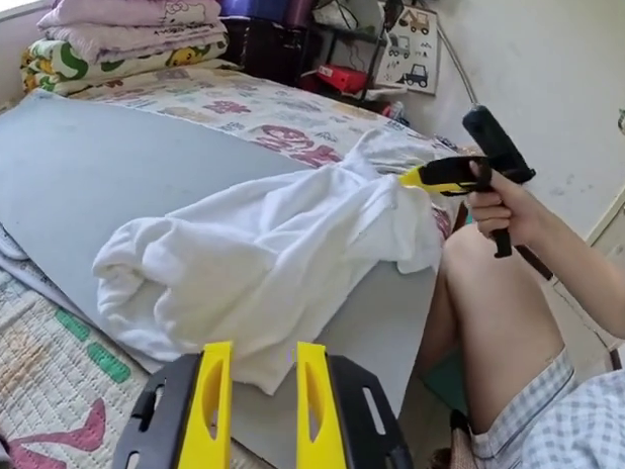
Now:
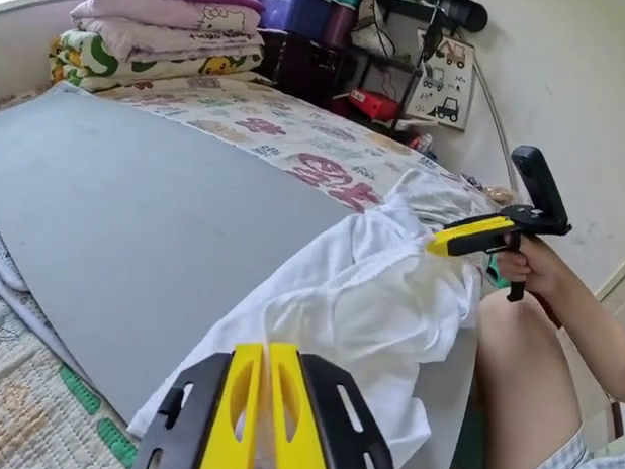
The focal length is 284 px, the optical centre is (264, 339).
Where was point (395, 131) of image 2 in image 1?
[365, 101]
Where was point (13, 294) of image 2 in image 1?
[13, 264]
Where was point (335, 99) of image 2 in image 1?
[303, 77]
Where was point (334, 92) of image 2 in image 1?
[302, 70]
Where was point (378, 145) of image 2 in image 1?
[344, 113]
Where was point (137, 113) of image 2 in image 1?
[110, 109]
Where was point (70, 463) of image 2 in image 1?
[64, 383]
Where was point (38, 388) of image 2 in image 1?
[38, 330]
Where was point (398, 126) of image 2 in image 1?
[368, 96]
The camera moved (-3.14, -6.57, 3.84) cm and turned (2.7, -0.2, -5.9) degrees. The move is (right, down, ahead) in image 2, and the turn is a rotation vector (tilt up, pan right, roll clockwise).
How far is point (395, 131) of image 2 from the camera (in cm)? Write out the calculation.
Match in image 1: (365, 101)
Lens distortion: too large to triangulate
Estimated depth ≈ 151.1 cm
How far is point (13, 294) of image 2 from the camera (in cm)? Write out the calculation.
Match in image 1: (13, 264)
Lens distortion: too large to triangulate
Estimated depth ≈ 23.9 cm
